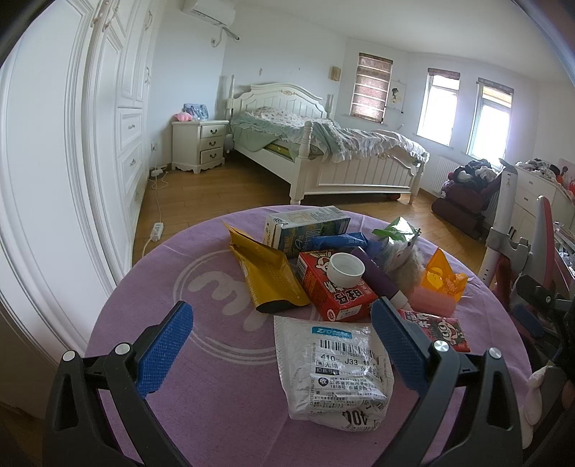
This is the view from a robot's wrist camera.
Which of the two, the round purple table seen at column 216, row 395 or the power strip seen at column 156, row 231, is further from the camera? The power strip
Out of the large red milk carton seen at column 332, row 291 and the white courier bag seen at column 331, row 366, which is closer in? The white courier bag
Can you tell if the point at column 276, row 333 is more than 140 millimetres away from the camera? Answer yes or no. Yes
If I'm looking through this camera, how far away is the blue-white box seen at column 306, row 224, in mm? 267 millimetres
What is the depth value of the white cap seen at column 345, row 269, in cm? 22.1 centimetres
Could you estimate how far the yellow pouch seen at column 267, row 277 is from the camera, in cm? 23.6 centimetres
